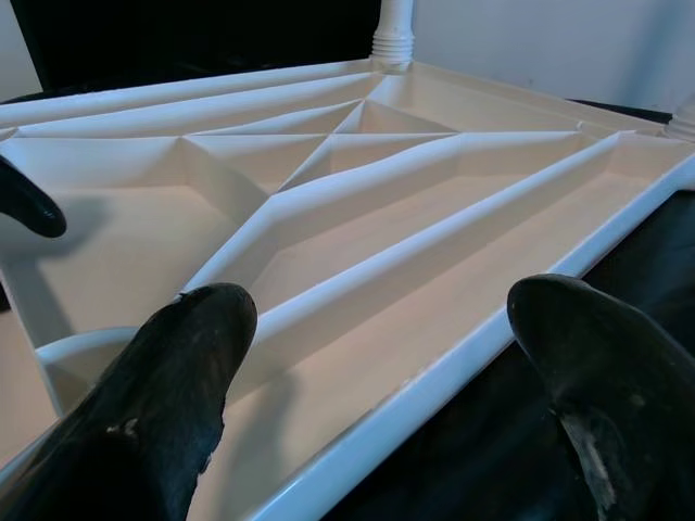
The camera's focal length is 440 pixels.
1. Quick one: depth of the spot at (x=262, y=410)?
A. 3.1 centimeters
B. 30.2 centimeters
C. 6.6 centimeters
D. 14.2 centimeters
D. 14.2 centimeters
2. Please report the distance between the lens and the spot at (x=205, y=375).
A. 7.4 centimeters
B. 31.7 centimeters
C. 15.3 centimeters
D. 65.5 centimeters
A. 7.4 centimeters
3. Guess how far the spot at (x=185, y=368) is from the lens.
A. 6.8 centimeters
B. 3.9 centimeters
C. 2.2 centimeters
A. 6.8 centimeters
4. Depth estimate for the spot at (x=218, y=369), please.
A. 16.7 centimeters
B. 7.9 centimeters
B. 7.9 centimeters
